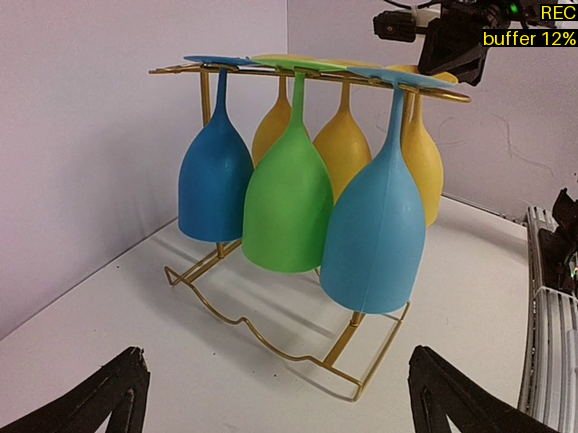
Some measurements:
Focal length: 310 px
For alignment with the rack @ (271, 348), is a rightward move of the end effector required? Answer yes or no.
no

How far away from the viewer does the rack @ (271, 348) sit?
15.3in

